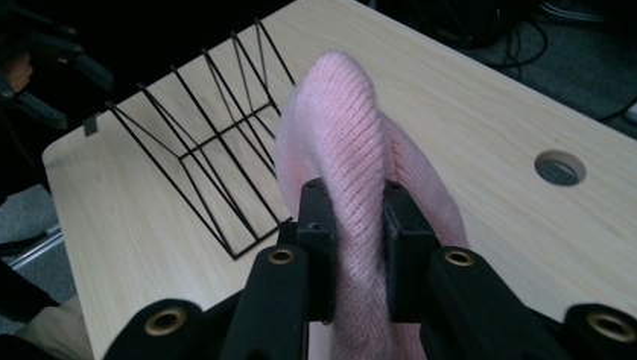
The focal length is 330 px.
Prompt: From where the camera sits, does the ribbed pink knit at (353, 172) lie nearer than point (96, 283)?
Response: Yes.

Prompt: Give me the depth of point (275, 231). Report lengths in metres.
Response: About 0.384 metres.

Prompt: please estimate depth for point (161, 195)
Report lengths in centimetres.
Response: That's 44.5 centimetres.

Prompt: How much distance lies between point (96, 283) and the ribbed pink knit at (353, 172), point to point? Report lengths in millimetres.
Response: roughly 425 millimetres

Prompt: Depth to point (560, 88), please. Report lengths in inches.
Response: 47.6 inches.

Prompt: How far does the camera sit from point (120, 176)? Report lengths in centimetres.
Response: Looks like 47.6 centimetres.

